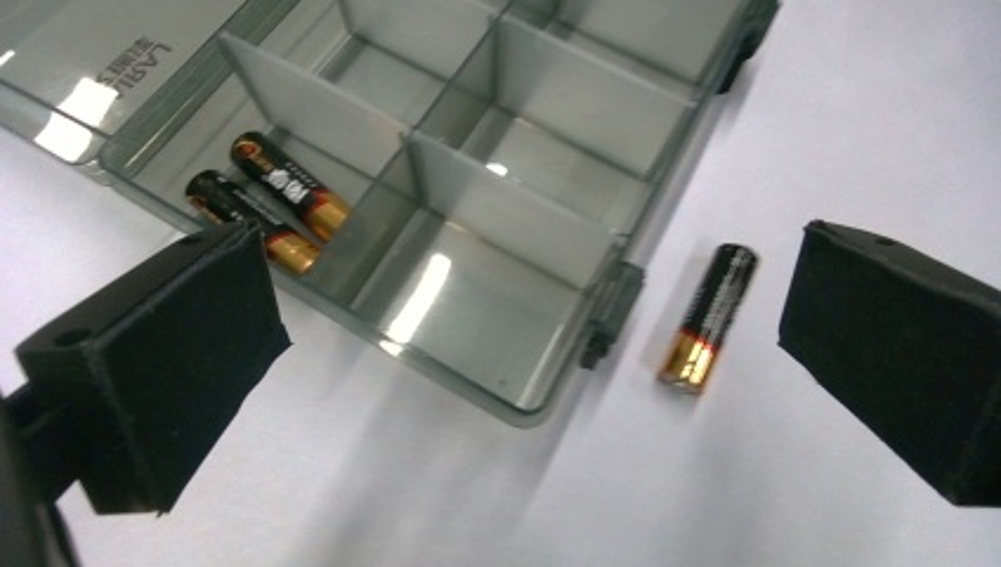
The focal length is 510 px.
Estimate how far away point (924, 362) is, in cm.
6.5
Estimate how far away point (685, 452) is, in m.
0.153
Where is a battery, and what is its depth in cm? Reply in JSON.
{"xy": [692, 353], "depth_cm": 15.0}
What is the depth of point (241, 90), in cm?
17.8
